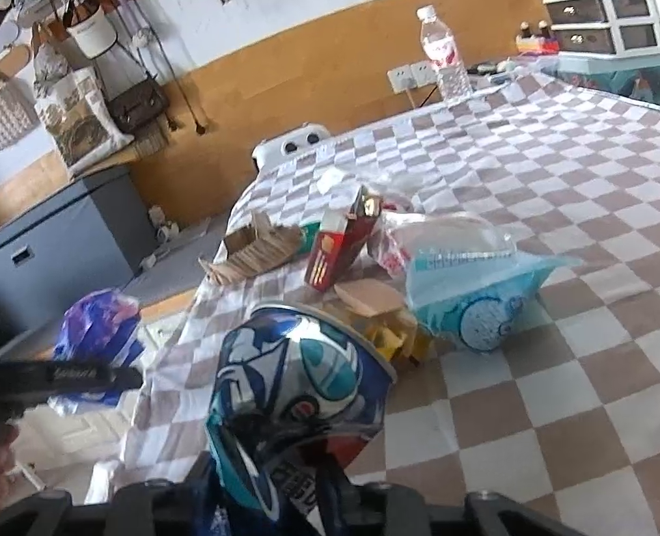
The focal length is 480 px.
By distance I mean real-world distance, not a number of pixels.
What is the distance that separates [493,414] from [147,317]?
1226 millimetres

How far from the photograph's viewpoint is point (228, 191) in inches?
69.03

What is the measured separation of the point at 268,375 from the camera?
111 millimetres

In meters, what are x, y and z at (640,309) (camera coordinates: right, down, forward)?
(0.188, 0.017, 0.249)

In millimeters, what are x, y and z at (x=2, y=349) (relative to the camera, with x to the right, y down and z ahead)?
(-1187, 261, 1464)

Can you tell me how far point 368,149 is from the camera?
0.827 meters

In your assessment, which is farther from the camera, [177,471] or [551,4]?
[551,4]

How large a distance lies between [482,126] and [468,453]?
646 mm

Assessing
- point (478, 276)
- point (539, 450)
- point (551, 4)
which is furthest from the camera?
point (551, 4)

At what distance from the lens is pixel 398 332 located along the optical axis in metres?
0.285

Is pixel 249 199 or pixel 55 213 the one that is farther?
pixel 55 213

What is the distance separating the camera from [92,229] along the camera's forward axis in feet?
4.632

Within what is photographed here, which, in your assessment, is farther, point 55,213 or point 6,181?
point 6,181

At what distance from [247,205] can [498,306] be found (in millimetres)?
617

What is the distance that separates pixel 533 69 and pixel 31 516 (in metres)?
1.568

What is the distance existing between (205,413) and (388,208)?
212 mm

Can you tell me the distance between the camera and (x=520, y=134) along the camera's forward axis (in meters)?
0.644

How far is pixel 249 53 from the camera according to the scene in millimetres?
1565

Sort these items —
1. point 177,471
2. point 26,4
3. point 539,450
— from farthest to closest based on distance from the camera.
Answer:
point 26,4, point 177,471, point 539,450

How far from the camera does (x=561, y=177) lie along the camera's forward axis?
1.523 feet

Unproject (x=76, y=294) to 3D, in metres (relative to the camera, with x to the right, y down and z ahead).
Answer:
(-0.861, 0.071, 1.500)

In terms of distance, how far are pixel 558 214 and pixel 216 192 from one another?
150.8 cm

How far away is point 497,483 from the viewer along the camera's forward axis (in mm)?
186
